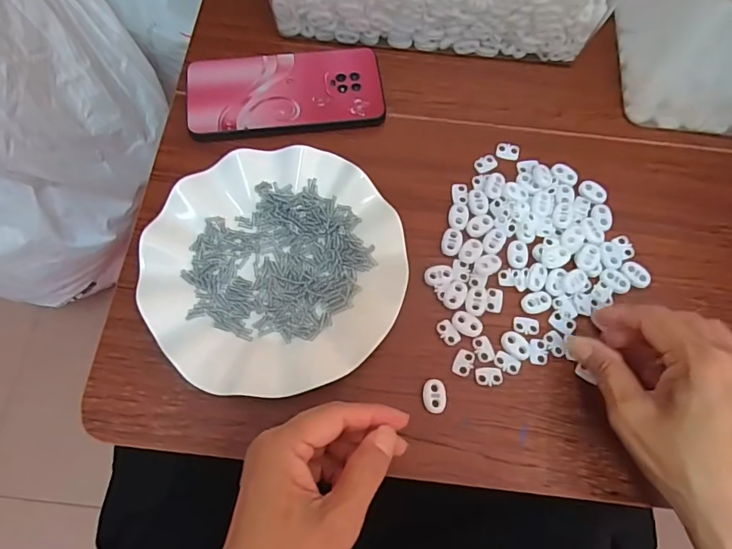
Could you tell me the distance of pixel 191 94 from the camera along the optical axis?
1.336 feet

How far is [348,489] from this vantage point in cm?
24.9

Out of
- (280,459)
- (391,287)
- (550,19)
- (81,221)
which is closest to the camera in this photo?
(280,459)

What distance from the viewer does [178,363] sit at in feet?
1.03

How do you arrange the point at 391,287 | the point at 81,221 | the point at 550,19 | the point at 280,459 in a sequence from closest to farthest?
the point at 280,459
the point at 391,287
the point at 550,19
the point at 81,221

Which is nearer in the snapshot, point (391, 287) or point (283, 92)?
point (391, 287)

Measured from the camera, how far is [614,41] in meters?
0.45

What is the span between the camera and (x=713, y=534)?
247 mm

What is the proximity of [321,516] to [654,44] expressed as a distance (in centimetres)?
45.5

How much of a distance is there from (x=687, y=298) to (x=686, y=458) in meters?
0.16

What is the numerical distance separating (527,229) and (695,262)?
0.452ft

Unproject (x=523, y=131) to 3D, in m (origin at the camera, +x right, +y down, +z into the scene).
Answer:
(0.135, -0.122, 0.415)

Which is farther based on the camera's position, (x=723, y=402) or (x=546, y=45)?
(x=546, y=45)

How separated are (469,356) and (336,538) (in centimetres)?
15.7

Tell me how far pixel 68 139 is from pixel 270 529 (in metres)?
0.55

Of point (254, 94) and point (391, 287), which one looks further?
point (254, 94)

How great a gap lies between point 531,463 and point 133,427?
0.889ft

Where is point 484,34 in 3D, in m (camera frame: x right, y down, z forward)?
(0.103, -0.208, 0.422)

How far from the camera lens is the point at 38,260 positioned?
64.2 cm

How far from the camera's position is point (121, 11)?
69.5cm

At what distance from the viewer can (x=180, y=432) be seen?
0.33 m

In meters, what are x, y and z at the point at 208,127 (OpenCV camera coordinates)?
(-0.129, -0.120, 0.394)

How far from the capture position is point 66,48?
562 mm
